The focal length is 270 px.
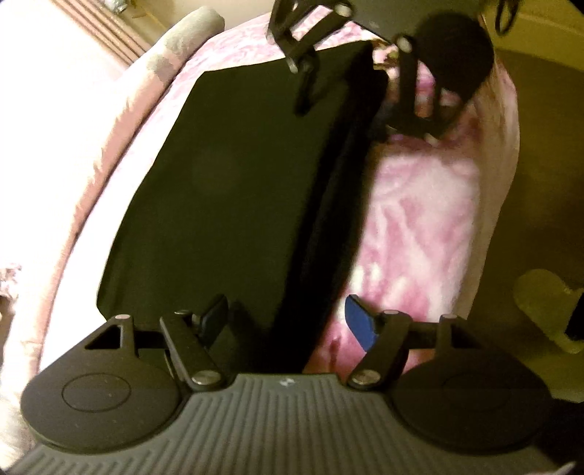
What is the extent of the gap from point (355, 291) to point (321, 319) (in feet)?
0.09

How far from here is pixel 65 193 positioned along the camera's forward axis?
1.925 feet

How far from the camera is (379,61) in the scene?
0.802ft

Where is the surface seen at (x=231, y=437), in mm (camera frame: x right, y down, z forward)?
(-11, 38, 43)

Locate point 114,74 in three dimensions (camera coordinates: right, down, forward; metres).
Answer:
(-1.121, -1.075, 1.290)

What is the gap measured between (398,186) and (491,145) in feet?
0.28

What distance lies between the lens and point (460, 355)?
0.205ft

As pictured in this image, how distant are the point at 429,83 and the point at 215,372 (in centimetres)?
26.2

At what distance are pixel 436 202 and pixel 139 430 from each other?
187 millimetres

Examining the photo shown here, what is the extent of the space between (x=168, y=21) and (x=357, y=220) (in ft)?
7.10

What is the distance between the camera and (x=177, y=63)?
0.66m

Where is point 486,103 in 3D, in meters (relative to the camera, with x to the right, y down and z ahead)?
(0.163, -0.112, 0.161)

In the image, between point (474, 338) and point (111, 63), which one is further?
point (111, 63)

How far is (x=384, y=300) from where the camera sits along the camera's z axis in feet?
0.52

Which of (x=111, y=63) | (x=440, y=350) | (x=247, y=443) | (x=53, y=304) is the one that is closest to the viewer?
(x=247, y=443)

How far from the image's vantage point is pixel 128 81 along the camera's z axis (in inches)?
24.83

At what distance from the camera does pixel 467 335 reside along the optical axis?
0.255 feet

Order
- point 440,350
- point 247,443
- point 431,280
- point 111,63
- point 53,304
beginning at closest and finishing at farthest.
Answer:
point 247,443 < point 440,350 < point 431,280 < point 53,304 < point 111,63

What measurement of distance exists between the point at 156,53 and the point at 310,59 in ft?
2.44

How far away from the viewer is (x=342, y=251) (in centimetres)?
18.6

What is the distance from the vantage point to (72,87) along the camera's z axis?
1.10m

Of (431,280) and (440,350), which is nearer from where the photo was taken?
(440,350)
